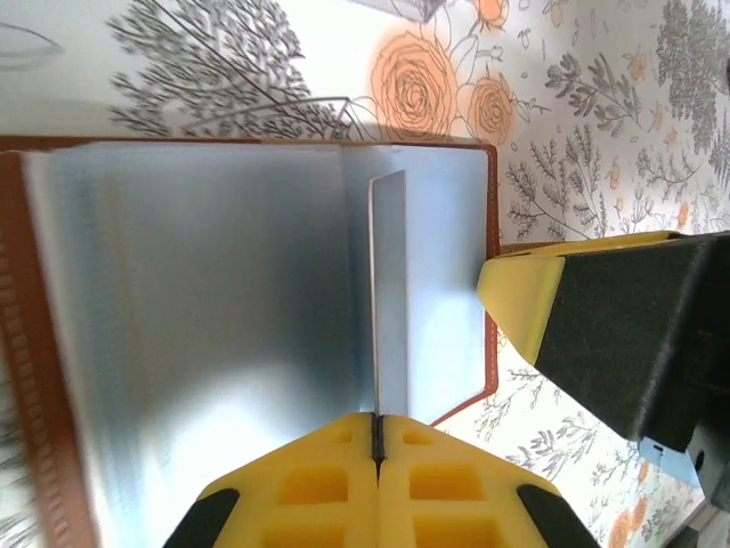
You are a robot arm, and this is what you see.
**How far away from the viewer does point (507,410) sit?**
210 mm

**distance camera the thin pale sheet @ (389,298)**
138 mm

**What depth would a depth sensor at the camera report for the open card holder @ (171,298)?**
102 mm

**What's the distance to point (229,40) from the camera position?**
108 mm

